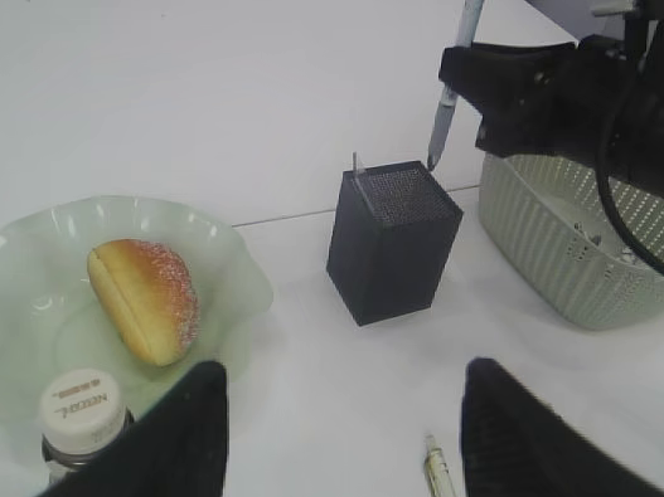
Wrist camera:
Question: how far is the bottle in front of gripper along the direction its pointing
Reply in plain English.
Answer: The approach-axis offset between the TCP and the bottle is 10 cm.

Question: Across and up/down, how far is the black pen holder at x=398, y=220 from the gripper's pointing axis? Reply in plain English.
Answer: In the gripper's own frame, pointing the fingers straight at the black pen holder at x=398, y=220 calls for a shift of 4 cm right and 7 cm down.

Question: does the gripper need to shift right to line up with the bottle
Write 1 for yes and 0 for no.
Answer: 0

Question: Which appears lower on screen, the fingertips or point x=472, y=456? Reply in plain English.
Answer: In the frame, point x=472, y=456 appears lower than the fingertips.

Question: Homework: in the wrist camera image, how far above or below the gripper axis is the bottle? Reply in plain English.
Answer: Seen from the wrist camera, the bottle sits off the gripper axis vertically, at 8 cm down.

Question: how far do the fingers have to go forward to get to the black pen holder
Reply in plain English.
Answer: Only counting the approach direction, the black pen holder is forward of the fingertip plane by 32 cm.

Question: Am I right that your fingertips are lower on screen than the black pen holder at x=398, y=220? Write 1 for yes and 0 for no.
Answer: 1.

